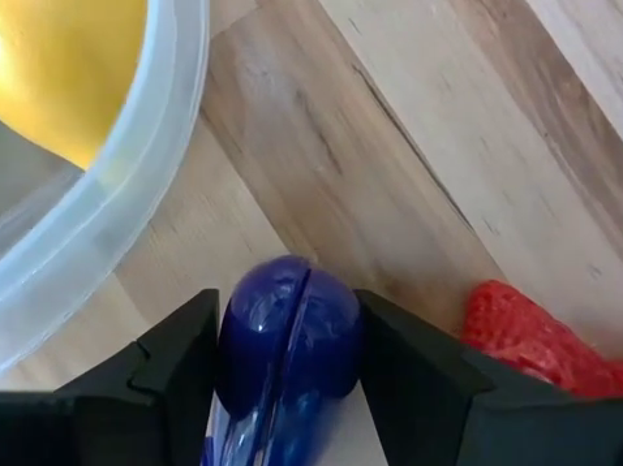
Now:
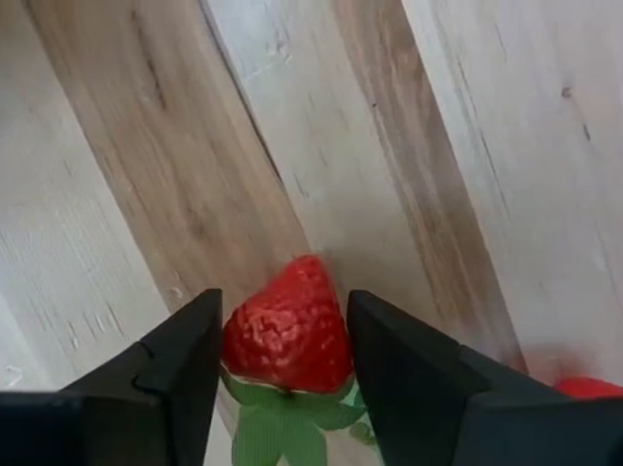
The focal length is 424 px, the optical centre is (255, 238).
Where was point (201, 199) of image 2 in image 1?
[389, 256]
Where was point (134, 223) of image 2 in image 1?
hidden
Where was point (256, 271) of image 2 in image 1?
[459, 321]
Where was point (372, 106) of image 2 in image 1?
[544, 135]
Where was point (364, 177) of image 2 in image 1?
[552, 206]
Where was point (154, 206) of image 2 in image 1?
[342, 271]
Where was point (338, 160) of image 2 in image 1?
[522, 194]
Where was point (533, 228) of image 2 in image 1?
out of view
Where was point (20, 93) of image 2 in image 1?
[195, 182]
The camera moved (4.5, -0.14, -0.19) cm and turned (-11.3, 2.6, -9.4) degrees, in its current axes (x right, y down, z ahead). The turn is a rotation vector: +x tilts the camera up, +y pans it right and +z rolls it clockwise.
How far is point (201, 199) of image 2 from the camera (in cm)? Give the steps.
Same point in image 1: (389, 256)
Lens distortion: small
Corrected for the turn = (389, 256) rotated by (11.3, -2.6, 9.4) degrees = (371, 193)
Shift in x = 371 - 201 = 170 px
Pixels from centre = 371 - 255 = 116 px
Depth = (focal length * move right - pixels from centre * move ahead) / shift = (424 * 4.5 - 116 * (-0.19)) / 170 = (1908 - (-22.04)) / 170 = 1930.04 / 170 = 11.4 cm
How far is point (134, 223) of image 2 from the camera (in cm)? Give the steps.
Same point in image 1: hidden, so can't triangulate
Depth by eye: about 11.5 cm
